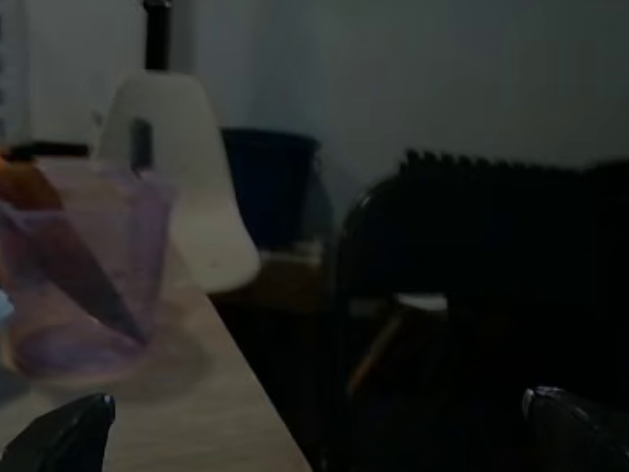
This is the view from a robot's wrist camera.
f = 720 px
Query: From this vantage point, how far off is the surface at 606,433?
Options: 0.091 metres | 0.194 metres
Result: 0.091 metres
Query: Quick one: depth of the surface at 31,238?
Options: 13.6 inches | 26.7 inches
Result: 13.6 inches
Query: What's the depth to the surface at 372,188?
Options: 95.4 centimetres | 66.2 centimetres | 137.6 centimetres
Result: 95.4 centimetres
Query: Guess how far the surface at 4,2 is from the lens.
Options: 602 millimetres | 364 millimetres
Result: 602 millimetres
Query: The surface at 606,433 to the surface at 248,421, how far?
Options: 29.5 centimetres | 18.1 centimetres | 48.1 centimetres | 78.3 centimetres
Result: 29.5 centimetres
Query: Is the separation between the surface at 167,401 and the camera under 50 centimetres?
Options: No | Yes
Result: Yes
